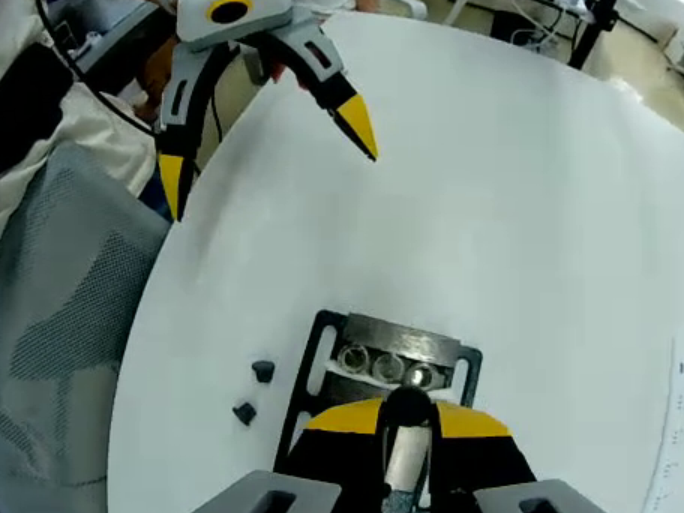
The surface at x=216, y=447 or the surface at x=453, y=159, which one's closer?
The surface at x=216, y=447.
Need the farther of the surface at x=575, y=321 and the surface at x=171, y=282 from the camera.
The surface at x=171, y=282.
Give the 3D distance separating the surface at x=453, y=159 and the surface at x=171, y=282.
Roughly 0.312 metres.
